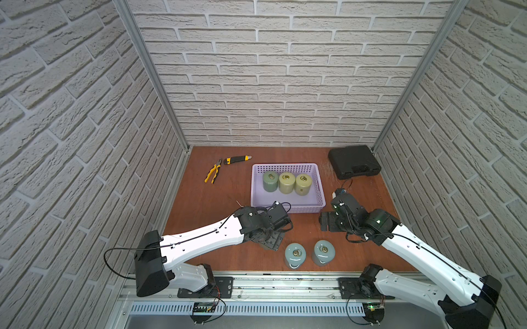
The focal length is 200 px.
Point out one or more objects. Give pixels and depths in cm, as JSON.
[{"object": "blue-grey tea canister", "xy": [296, 254], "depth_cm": 74.6}, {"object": "yellow black pliers", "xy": [217, 166], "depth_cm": 111.7}, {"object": "black plastic tool case", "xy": [347, 162], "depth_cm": 107.3}, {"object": "white ventilation grille strip", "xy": [182, 308], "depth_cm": 71.5}, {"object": "yellow black utility knife", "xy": [228, 161], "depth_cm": 113.8}]
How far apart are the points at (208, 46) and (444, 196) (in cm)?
111.7
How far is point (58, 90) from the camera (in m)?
0.500
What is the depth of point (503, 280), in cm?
57.8
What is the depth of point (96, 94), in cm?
61.3
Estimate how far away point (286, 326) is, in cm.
68.4
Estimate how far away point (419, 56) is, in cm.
85.3
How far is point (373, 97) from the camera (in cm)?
100.7
